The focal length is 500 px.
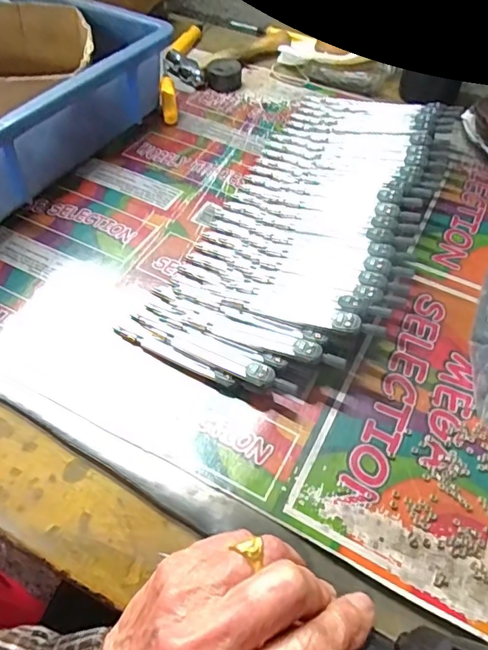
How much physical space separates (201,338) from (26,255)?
0.16m

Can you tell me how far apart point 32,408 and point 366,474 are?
20.3 cm

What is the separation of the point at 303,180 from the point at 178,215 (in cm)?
11.1

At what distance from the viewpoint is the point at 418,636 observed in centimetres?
18.3

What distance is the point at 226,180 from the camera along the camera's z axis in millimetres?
457

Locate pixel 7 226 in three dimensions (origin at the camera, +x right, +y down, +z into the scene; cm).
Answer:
(-18.9, -7.9, 40.4)

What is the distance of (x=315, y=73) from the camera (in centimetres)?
57.3

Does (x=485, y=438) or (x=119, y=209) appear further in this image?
(x=119, y=209)

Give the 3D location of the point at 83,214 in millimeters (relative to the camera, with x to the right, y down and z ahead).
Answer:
(-133, -92, 419)

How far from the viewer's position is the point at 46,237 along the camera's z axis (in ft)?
1.31

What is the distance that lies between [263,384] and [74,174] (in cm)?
27.6

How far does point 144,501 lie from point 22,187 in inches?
10.62

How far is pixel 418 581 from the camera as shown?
0.26m

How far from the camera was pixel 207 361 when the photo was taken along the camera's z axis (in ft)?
1.07

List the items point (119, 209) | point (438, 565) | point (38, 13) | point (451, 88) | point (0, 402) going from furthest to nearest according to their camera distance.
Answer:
point (451, 88)
point (38, 13)
point (119, 209)
point (0, 402)
point (438, 565)

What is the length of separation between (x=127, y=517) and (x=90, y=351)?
0.12m

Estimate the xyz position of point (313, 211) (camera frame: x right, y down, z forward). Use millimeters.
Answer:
(55, -90, 402)

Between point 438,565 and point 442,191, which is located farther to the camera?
point 442,191

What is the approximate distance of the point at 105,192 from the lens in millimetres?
433

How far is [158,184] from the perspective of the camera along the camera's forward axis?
449 millimetres

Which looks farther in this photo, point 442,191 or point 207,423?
point 442,191

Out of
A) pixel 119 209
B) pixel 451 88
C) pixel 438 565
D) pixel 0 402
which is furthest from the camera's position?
pixel 451 88

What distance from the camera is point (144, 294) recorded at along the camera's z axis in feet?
1.20
